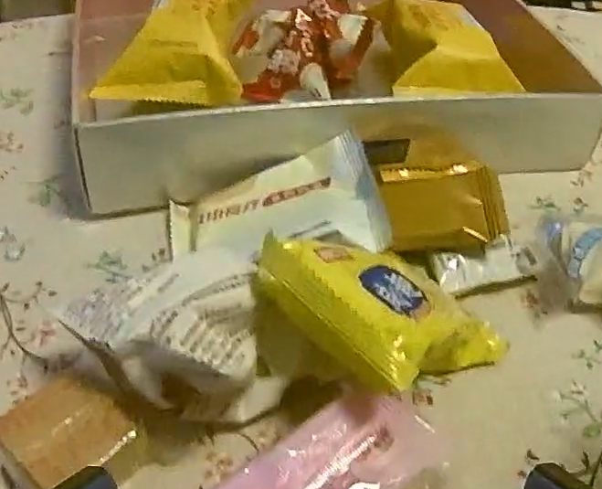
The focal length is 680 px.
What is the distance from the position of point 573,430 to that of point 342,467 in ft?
0.308

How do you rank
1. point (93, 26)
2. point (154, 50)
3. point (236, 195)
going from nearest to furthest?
point (236, 195) < point (154, 50) < point (93, 26)

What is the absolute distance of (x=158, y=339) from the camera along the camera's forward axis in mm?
187

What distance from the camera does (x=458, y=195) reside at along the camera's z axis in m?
0.276

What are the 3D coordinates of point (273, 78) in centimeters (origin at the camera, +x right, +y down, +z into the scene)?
(-1.4, -8.3, 33.4)

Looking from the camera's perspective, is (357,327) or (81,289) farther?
(81,289)

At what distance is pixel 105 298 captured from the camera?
0.682 ft

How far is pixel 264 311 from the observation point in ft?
0.696

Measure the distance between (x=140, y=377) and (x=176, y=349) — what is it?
0.015 m

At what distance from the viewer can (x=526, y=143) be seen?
1.032 ft

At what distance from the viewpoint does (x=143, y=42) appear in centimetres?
32.0

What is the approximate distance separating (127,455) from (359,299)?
0.085 m

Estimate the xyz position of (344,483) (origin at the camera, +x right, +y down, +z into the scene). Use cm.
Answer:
(1.2, 6.8, 18.6)

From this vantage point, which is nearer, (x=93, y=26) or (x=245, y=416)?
(x=245, y=416)

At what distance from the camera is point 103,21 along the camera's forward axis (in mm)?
409

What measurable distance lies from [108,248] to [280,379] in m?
0.103

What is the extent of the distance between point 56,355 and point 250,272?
0.083 metres

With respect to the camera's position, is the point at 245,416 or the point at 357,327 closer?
the point at 357,327

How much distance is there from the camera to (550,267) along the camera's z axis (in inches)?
10.36

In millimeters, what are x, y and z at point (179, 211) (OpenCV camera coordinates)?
(-52, -14, 288)

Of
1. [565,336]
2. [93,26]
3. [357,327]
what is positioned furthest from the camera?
[93,26]

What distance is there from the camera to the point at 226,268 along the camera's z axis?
21.5 centimetres

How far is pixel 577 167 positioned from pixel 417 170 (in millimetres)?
96
